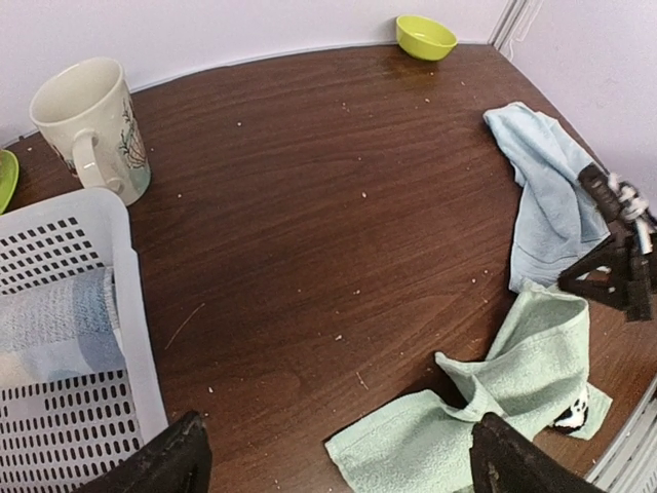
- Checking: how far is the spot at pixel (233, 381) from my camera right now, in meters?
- 0.270 m.
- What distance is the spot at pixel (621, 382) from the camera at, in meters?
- 0.325 m.
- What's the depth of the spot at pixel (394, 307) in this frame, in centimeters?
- 32.4 cm.
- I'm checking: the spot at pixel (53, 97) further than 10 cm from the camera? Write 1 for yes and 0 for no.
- 1
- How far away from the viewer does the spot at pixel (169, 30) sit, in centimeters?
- 36.8 cm.
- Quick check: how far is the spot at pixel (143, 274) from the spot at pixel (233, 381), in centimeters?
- 13.4 cm.
